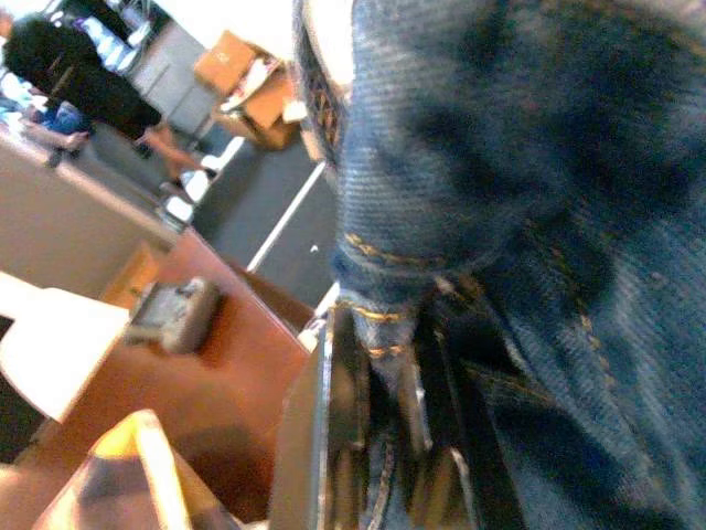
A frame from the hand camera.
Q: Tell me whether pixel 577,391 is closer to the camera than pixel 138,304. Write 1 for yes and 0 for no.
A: 1
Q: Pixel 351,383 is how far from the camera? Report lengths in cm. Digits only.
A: 7.1
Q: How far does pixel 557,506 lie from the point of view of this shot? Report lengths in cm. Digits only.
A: 9.2
